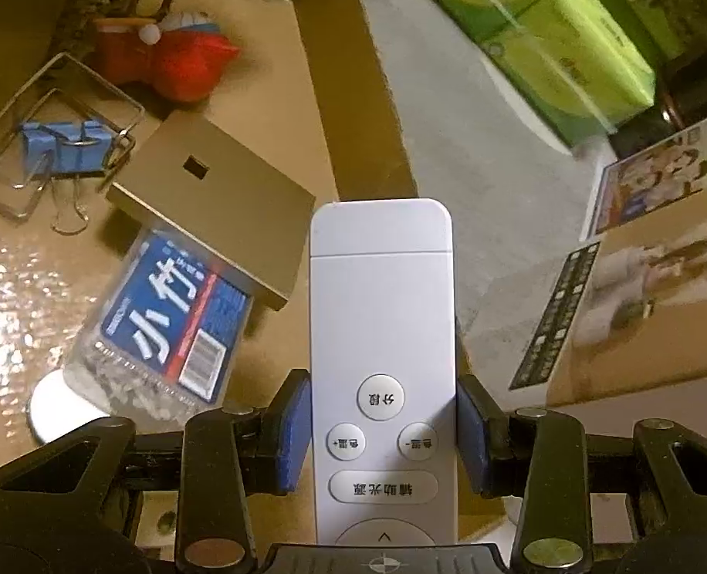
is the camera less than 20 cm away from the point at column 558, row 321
nope

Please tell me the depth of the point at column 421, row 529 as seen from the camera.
It's roughly 13 cm from the lens.

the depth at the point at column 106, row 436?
About 9 cm.

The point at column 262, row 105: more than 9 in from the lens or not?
yep

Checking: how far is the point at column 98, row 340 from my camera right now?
Estimated at 18 cm.

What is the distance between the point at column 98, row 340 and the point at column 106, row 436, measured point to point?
~10 cm

